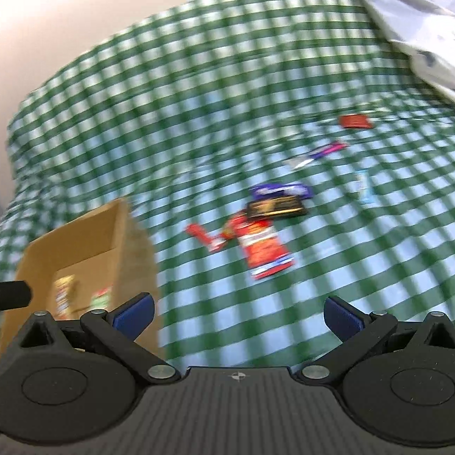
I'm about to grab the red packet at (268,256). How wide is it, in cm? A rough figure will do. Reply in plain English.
The real-world width of the red packet at (268,256) is close to 6 centimeters.
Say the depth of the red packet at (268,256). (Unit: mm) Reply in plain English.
From the lens, the red packet at (268,256) is about 404 millimeters away.
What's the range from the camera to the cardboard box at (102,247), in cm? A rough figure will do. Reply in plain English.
From the lens, the cardboard box at (102,247) is about 49 centimeters away.
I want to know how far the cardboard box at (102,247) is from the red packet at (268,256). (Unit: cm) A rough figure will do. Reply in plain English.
The segment joining the cardboard box at (102,247) and the red packet at (268,256) has a length of 34 centimeters.
